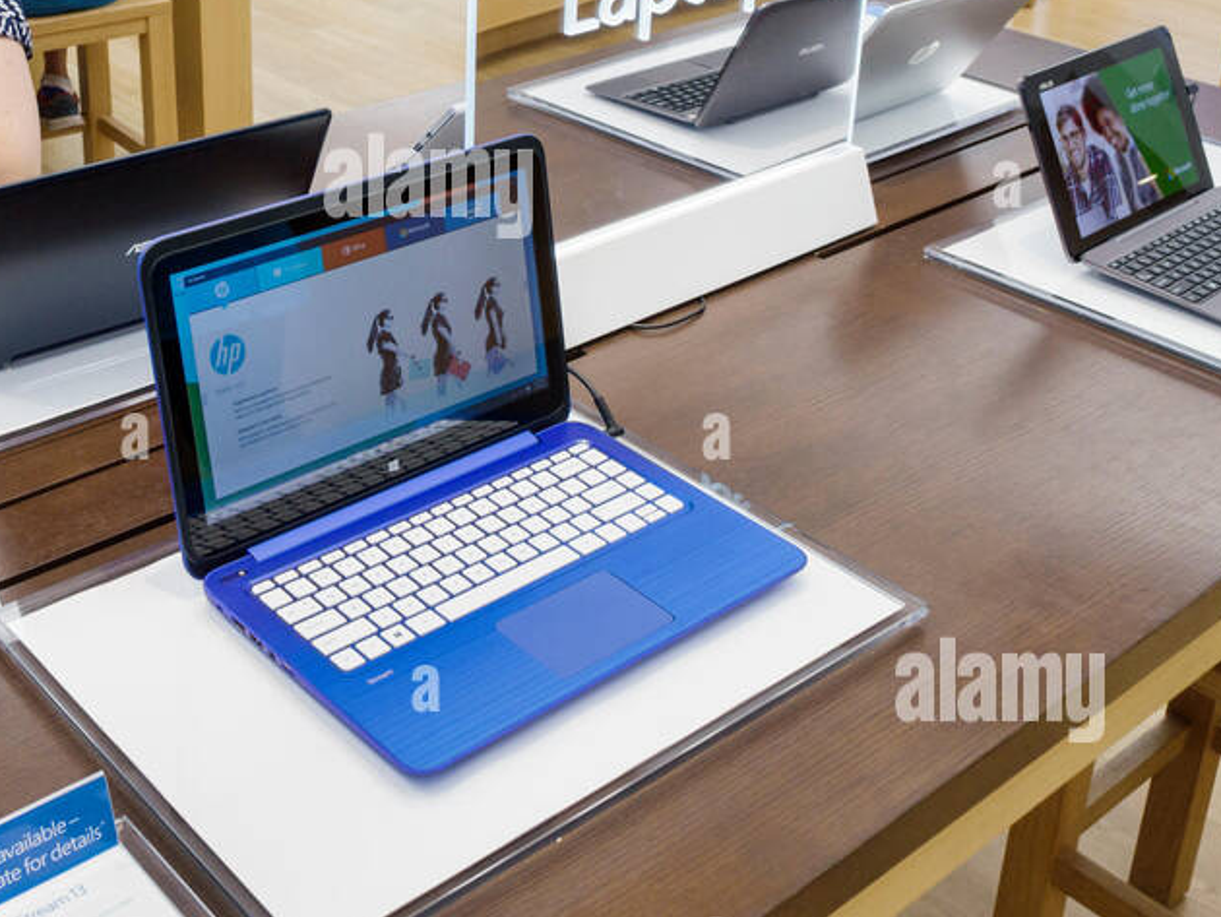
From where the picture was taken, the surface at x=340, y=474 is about 4.6 ft away.
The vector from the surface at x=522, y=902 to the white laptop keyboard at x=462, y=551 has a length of 0.9 ft.
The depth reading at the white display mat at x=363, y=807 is 3.9 ft.
